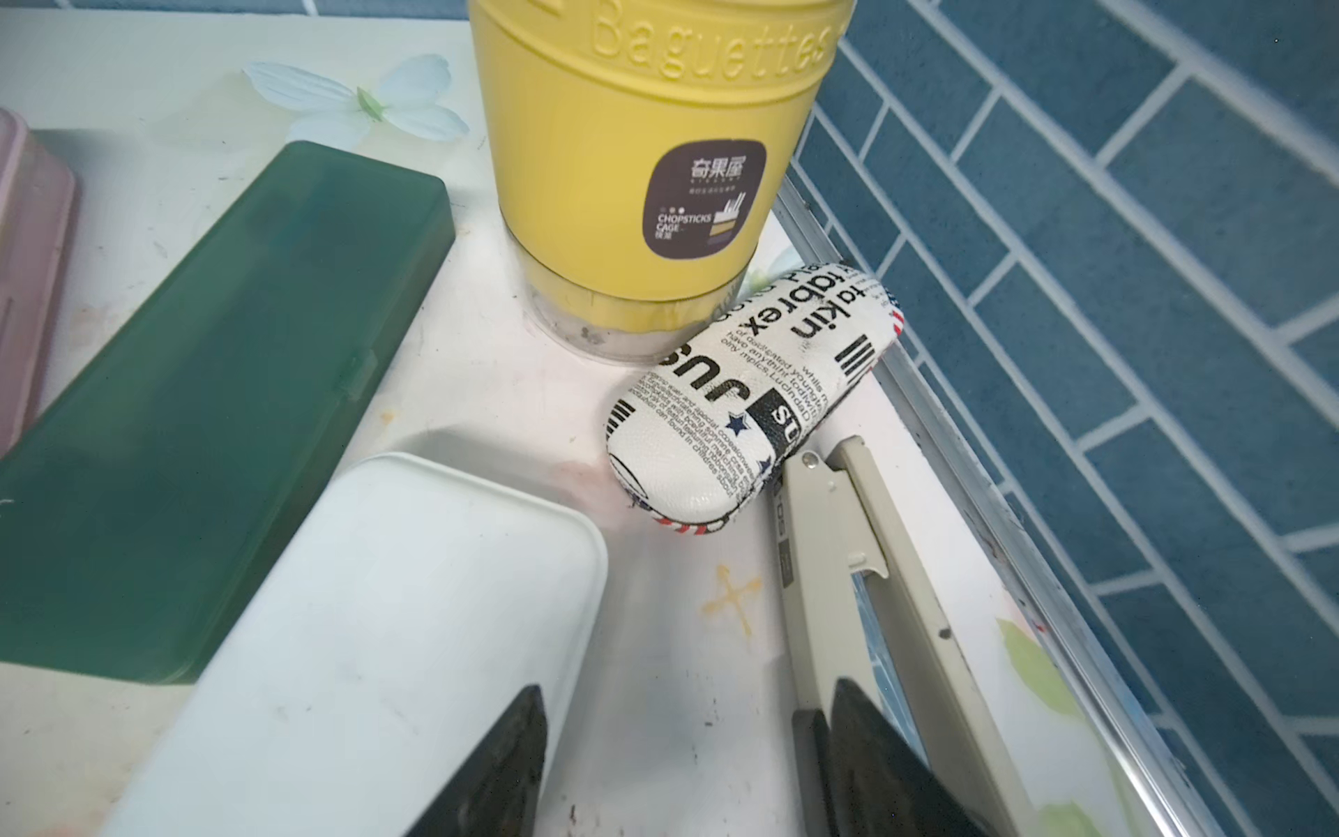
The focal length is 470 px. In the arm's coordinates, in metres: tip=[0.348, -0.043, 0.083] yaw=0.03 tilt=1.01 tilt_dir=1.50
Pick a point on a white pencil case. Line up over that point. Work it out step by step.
White pencil case: at (362, 615)
Going straight down, the gripper lands at: (640, 713)
Offset right in the image: about -0.081 m
Offset up in the image: about 0.019 m
Image right, in the arm's axes = (cos(yaw), sin(yaw)) = (cos(0.03), sin(0.03)) = (1.000, 0.030)
Image up, in the arm's axes = (-sin(yaw), cos(yaw)) = (-0.030, 1.000)
Move = offset right * image right + offset up * image up = -0.081 * (1.000, 0.030) + 0.019 * (-0.030, 1.000) = (-0.082, 0.017) m
Target = tip + move = (0.348, -0.043) + (-0.082, 0.017) = (0.266, -0.026) m
Length of the move = sqrt((-0.082)^2 + 0.017^2) = 0.084 m
Lined up already (within 0.02 m)? 0.084 >= 0.02, so no
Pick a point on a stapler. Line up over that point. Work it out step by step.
Stapler: at (891, 580)
Going straight down, the gripper lands at: (640, 713)
Offset right in the image: about 0.084 m
Offset up in the image: about 0.039 m
Image right, in the arm's axes = (cos(yaw), sin(yaw)) = (cos(0.03), sin(0.03)) = (1.000, 0.030)
Image up, in the arm's axes = (-sin(yaw), cos(yaw)) = (-0.030, 1.000)
Move = offset right * image right + offset up * image up = 0.084 * (1.000, 0.030) + 0.039 * (-0.030, 1.000) = (0.083, 0.042) m
Target = tip + move = (0.348, -0.043) + (0.083, 0.042) = (0.431, -0.001) m
Length of the move = sqrt(0.083^2 + 0.042^2) = 0.093 m
Lined up already (within 0.02 m)? 0.093 >= 0.02, so no
